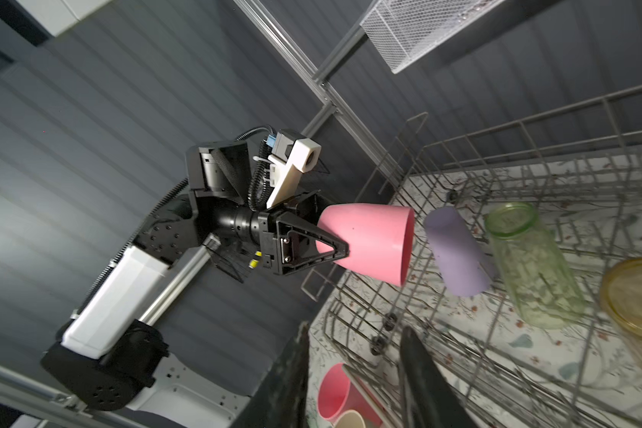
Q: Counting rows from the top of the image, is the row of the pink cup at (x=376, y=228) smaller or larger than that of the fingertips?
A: smaller
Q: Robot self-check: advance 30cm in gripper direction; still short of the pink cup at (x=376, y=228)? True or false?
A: false
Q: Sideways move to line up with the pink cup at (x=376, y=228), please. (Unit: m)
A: right by 0.018m
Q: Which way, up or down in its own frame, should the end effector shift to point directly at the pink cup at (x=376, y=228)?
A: down
